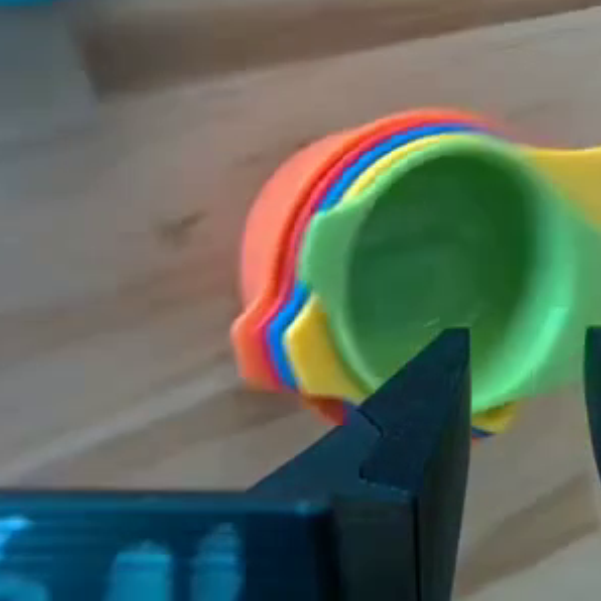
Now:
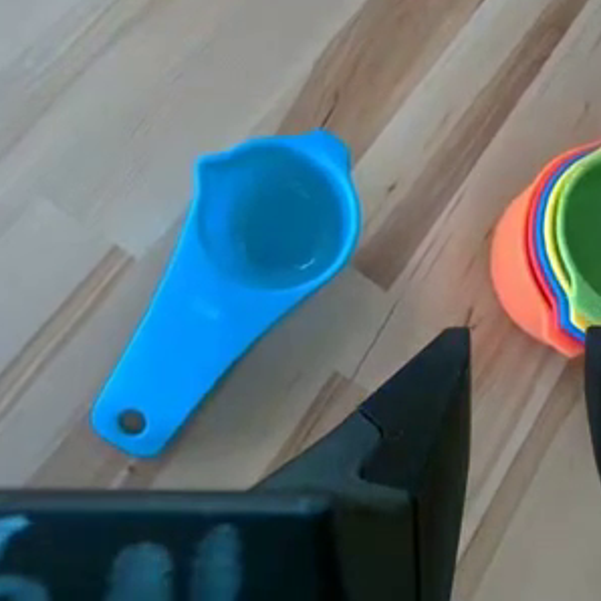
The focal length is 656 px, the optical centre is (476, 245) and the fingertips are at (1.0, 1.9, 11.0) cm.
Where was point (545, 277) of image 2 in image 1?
[296, 253]
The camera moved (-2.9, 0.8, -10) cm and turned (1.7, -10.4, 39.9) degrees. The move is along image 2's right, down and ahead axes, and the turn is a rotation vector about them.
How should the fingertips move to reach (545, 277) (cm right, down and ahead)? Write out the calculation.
Same point in image 1: (296, 253)
Lens distortion: small
Without the rotation = (296, 253) rotated by (-1.7, 10.4, -39.9) degrees = (462, 342)
Disparity in x = 462 - 545 = -83 px
Pixels from centre = 462 - 476 = -14 px
Depth = (focal length · move right - pixels from centre · move ahead) / disparity = (656 · (-2.9) - (-14) · (-10)) / (-83) = (-1902.4 - 140) / (-83) = -2042.4 / (-83) = 24.6 cm
Right of the camera = (x - centre x) · depth / focal length = (545 - 476) · 24.6 / 656 = 2.6 cm
Down from the camera = (y - centre y) · depth / focal length = (277 - 245) · 24.6 / 656 = 1.2 cm
From the fingertips = (right, down, depth) - fingertips = (2.6, 1.2, 24.6) - (1.0, 1.9, 11.0) = (1.6, -0.7, 13.6) cm
Would the fingertips close on that exact spot? no
